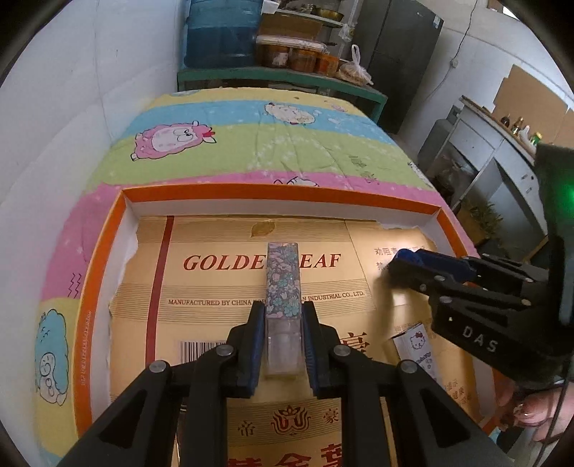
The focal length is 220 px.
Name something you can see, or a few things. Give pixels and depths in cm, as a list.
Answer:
- striped cartoon bedspread (251, 143): 24.7 cm
- cardboard-lined orange tray (104, 244): 10.7 cm
- small white Hello Kitty box (416, 345): 11.8 cm
- long flower-patterned block (282, 276): 12.6 cm

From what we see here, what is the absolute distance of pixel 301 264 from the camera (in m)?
0.155

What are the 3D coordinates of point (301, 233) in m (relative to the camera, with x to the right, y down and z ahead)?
(0.013, -0.013, 0.171)

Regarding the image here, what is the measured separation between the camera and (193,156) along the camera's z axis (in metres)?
0.218

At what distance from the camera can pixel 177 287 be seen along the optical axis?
12.9 cm

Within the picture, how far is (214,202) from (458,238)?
0.745 ft

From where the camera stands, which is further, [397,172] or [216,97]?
[216,97]

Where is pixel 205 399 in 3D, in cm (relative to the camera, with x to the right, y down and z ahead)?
(-2.3, 4.3, 5.1)

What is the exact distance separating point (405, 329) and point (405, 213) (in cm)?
11.3

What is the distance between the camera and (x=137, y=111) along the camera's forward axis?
29.4 centimetres

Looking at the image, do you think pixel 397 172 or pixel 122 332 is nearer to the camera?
pixel 122 332

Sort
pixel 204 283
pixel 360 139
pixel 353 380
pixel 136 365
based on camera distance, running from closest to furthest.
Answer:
pixel 353 380, pixel 136 365, pixel 204 283, pixel 360 139

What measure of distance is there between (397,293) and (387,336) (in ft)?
0.126

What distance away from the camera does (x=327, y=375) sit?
67mm

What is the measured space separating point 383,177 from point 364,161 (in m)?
0.038

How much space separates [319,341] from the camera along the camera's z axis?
84 mm

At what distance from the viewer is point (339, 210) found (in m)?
0.180

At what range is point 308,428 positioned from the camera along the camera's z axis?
0.093 metres
